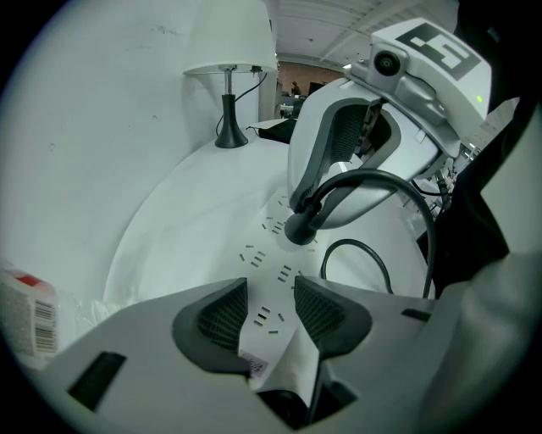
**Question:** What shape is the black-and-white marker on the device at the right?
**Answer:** Roughly square

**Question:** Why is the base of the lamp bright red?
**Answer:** The lamp's base is actually black, not red.

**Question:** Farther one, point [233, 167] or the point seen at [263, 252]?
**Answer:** Point [233, 167] is the farther one.

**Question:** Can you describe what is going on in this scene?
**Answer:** A wrist or hand-held camera looks past its own gripper jaws at a white surface against a white wall. Another white and grey gripper device with a square black-and-white marker is on the right, near a black cable. A lamp stands farther back, and part of a larger room is visible behind it.

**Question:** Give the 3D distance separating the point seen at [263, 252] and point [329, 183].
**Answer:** 0.085 meters or so.

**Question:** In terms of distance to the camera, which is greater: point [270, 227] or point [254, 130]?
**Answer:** Probably point [254, 130].

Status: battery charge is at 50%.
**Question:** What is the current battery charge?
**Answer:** The battery charge is at 50%.

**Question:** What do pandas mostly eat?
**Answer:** Bamboo

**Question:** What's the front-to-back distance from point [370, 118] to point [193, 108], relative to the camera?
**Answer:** By about 0.149 meters.

